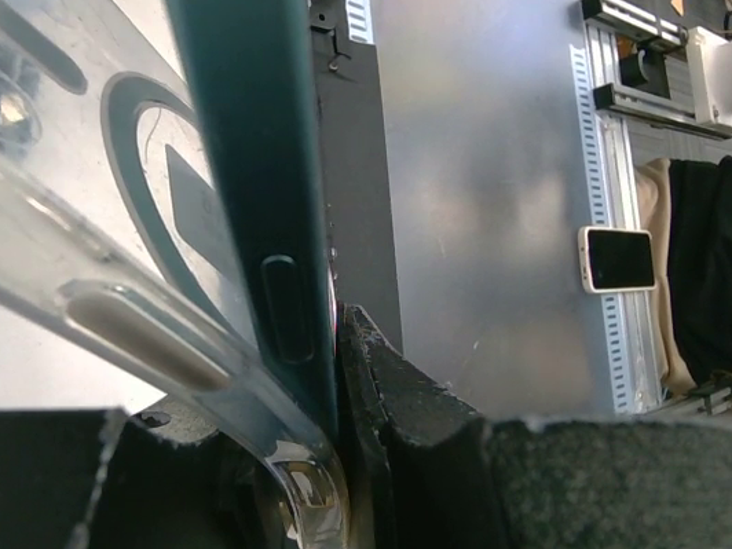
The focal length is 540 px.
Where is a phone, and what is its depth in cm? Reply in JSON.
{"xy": [615, 256], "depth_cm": 66.1}
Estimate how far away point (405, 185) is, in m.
0.49
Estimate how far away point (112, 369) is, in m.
0.33
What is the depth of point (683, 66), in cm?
83.3
